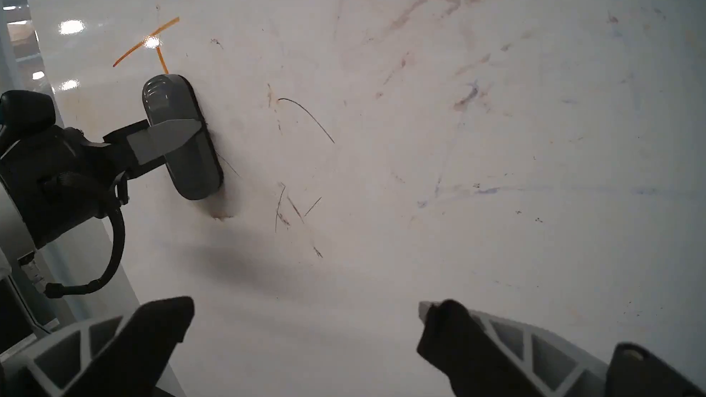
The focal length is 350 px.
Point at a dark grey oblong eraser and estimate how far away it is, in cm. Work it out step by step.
Location: (168, 96)
Endpoints: (159, 75), (206, 197)
Size in the image = √((206 − 159)² + (197 − 75)²) = 131 px
True size ≈ 12.3 cm
Distance = focal length × true size ÷ size in the image = 350 × 12.3 ÷ 131 = 32.9 cm
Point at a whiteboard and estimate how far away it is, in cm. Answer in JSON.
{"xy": [478, 84], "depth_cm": 20.7}
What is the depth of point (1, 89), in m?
1.251
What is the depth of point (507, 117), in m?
0.206
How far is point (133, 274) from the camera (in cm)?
54.8
